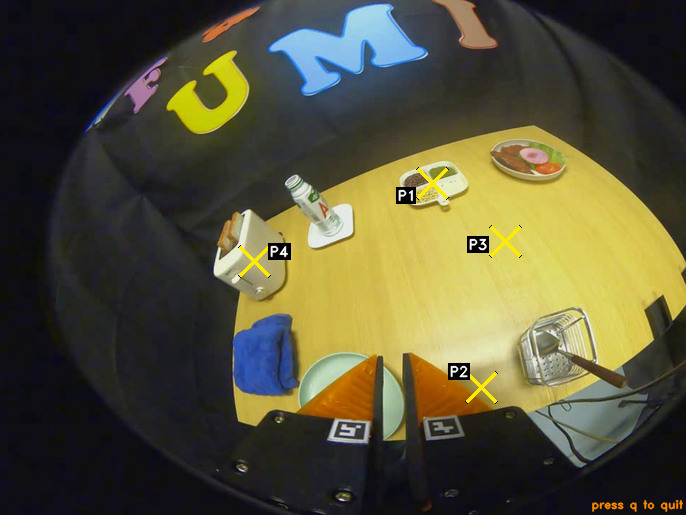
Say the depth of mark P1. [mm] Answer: 565 mm
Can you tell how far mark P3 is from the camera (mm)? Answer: 369 mm
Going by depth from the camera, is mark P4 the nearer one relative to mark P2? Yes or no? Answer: no
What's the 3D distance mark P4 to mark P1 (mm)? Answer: 506 mm
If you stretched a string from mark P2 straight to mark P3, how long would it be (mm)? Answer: 309 mm
